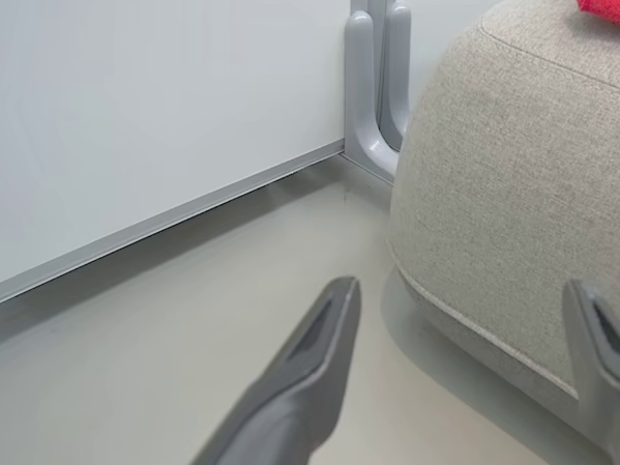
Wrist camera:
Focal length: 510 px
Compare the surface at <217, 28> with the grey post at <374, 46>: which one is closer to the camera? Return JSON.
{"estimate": "surface at <217, 28>"}

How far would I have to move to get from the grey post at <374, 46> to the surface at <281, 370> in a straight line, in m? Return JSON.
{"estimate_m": 0.626}

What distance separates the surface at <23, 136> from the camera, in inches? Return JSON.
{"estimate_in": 18.0}

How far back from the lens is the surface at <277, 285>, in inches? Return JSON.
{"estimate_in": 23.3}

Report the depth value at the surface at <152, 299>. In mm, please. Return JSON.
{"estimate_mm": 582}

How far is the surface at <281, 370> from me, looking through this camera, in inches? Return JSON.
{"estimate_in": 3.3}

